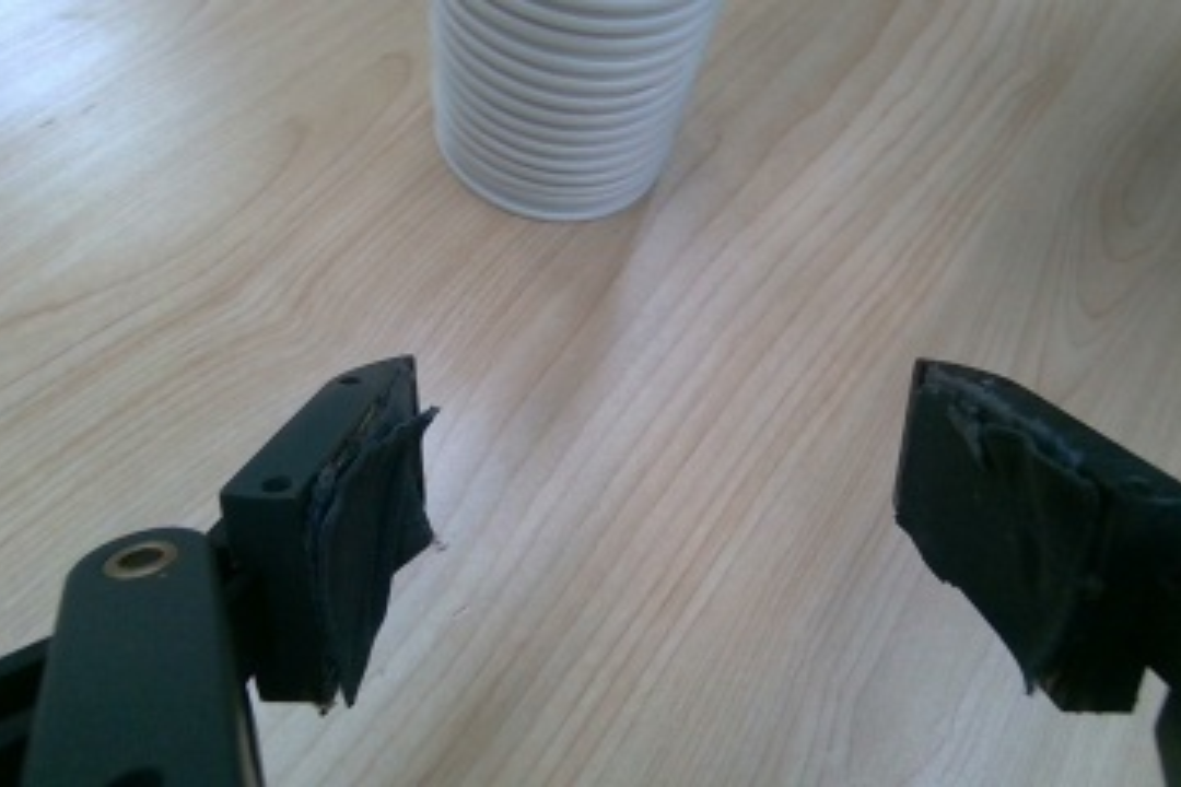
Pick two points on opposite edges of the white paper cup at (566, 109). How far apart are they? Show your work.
Physical size ~ 6.6 cm
Edges: (437, 109), (683, 109)
Size in the image = 683 - 437 = 246 px
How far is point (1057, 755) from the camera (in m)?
0.166
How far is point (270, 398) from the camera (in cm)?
17.2
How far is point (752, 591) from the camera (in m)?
0.171
